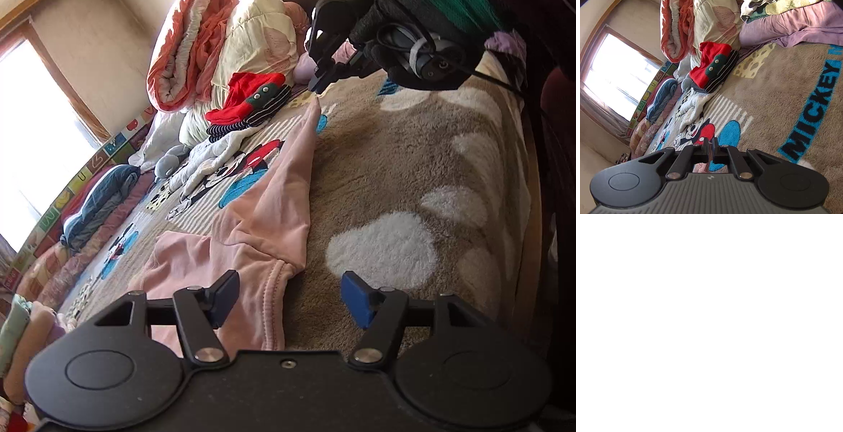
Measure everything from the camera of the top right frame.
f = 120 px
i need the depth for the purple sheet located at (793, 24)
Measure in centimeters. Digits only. 18.8
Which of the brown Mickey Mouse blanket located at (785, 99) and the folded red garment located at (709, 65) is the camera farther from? folded red garment
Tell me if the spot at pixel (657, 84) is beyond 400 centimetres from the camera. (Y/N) N
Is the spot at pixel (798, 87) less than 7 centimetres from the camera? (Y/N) N
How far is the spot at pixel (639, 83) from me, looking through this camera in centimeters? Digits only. 167.2
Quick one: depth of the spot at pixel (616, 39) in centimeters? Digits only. 128.1
